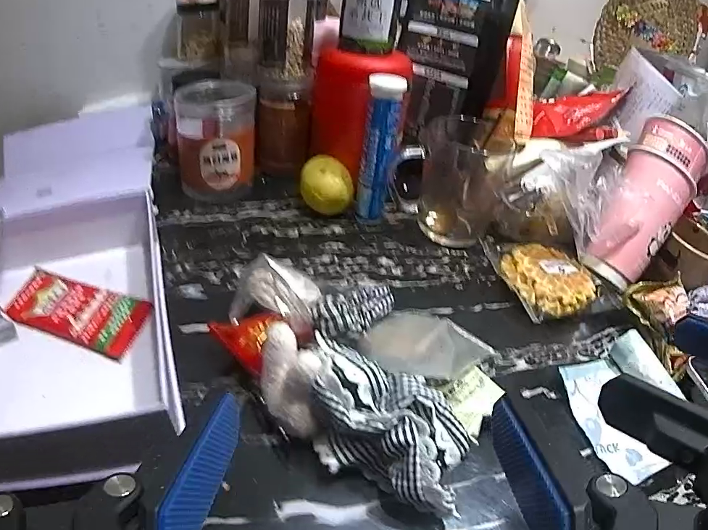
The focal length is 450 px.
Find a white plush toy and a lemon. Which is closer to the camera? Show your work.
White plush toy: at (291, 371), depth ~ 23.4 cm
Lemon: at (327, 188), depth ~ 41.9 cm
Compare the depths: 23.4 < 41.9
Answer: white plush toy
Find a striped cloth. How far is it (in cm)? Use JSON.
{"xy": [392, 427], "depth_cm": 21.9}
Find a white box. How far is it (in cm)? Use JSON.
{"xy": [38, 410], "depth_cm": 23.2}
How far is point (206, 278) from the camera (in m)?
0.36
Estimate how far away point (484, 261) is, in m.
0.43
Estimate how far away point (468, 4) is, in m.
0.40
